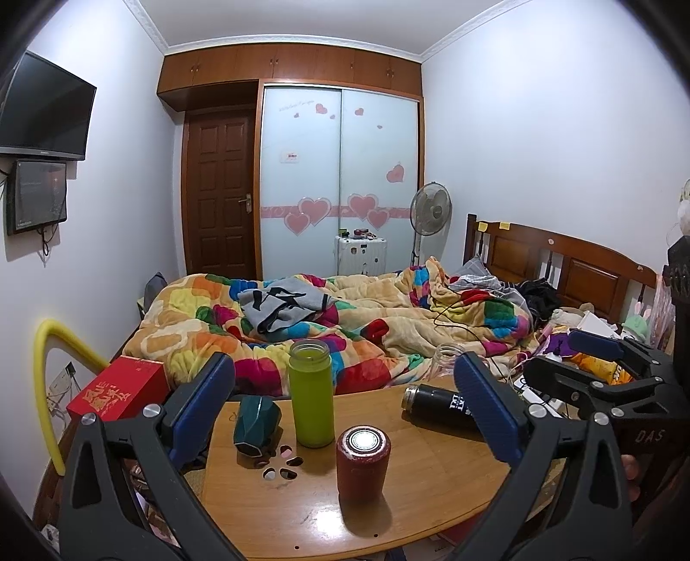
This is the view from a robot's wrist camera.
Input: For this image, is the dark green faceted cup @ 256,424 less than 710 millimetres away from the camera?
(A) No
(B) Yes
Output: B
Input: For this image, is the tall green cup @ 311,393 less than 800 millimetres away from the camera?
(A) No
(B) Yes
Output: B
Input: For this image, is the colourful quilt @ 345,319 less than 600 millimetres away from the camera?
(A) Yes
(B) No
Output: B
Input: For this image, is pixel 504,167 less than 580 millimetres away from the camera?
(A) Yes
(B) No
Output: B
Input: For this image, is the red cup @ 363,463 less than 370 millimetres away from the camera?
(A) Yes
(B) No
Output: A
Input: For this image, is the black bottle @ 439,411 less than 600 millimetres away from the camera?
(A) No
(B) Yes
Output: B
